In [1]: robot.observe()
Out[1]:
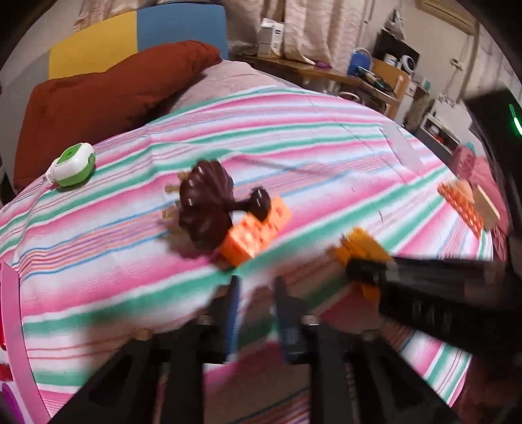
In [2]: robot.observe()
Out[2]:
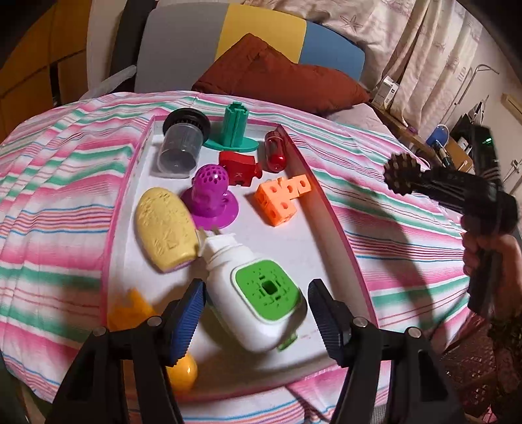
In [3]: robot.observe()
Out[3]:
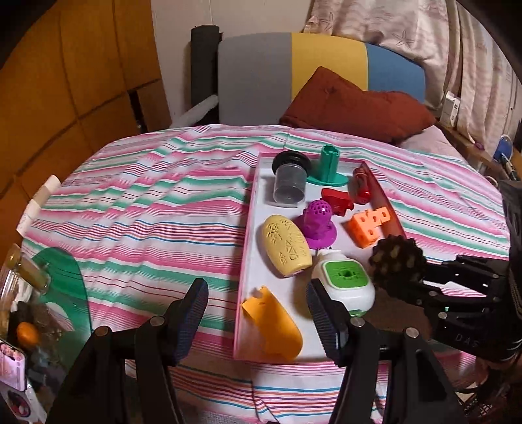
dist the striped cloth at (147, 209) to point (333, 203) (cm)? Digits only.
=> 28.4
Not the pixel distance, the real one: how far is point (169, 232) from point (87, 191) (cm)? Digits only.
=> 33.7
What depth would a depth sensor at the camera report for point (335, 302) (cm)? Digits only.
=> 9.0
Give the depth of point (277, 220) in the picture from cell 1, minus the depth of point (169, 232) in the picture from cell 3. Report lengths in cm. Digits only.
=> -13.0
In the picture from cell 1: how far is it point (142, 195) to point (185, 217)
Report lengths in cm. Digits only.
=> 9.2
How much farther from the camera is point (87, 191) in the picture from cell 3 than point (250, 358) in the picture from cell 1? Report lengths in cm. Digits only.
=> 26.3
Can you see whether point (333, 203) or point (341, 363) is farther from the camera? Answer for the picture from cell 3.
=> point (333, 203)
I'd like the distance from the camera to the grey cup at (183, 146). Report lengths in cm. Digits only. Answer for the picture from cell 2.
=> 17.0
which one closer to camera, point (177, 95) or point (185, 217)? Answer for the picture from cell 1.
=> point (185, 217)
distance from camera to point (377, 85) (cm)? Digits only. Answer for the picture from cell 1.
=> 104.2
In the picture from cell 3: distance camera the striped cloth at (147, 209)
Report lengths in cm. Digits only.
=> 29.6
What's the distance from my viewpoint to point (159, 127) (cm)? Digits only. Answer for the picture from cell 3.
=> 111.8
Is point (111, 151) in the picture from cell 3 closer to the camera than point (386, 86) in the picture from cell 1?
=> Yes
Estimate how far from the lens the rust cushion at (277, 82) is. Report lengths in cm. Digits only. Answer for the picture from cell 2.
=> 43.5
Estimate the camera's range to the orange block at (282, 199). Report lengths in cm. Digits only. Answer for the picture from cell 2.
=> 18.5
